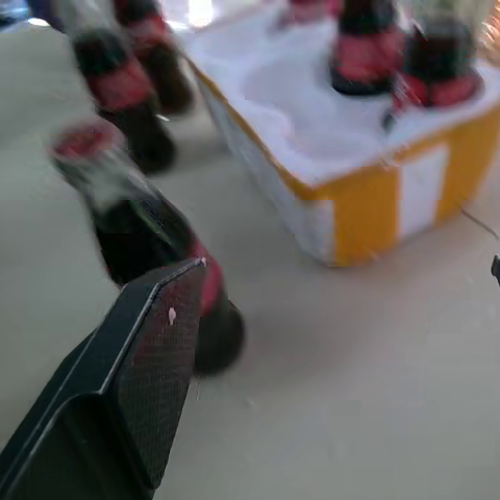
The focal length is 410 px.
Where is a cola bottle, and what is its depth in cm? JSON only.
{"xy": [143, 233], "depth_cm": 18.3}
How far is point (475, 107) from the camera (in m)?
0.25
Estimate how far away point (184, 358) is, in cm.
8.4
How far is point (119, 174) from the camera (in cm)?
16.7
